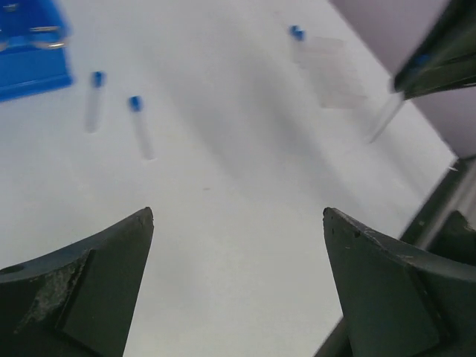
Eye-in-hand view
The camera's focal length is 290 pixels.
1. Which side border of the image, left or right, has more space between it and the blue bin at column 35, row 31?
right
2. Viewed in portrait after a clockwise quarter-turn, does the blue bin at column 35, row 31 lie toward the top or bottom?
top
